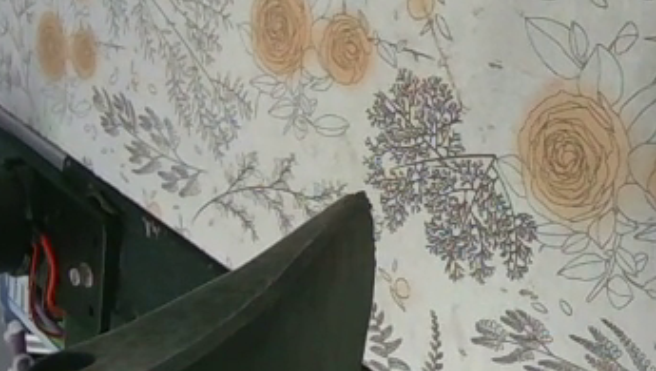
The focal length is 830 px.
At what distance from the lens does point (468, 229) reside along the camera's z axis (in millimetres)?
272

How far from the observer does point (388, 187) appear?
300 mm

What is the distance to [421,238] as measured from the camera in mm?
291

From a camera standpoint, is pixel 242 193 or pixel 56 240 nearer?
pixel 242 193

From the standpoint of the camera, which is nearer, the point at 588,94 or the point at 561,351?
the point at 588,94

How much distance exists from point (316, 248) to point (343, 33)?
20.2cm

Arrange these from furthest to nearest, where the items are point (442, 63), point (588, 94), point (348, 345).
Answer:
point (442, 63) > point (588, 94) > point (348, 345)

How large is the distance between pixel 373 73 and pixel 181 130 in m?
0.136

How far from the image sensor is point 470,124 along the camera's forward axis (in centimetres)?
26.5

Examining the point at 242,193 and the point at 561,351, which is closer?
the point at 561,351

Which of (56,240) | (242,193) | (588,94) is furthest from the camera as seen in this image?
(56,240)

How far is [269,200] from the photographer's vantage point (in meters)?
0.358

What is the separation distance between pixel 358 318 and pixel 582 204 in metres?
0.119

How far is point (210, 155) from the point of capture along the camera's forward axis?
0.389m

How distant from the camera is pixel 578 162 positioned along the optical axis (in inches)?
9.21

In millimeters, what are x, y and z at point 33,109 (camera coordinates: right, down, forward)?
(-168, -47, 531)

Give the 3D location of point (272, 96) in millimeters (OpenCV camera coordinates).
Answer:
(-21, -37, 348)

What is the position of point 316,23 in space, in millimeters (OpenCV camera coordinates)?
(-4, -62, 320)

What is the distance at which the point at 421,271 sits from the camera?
0.961 ft

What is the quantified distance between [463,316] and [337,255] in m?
0.167

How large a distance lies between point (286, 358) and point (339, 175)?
8.74 inches

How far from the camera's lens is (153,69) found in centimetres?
41.9
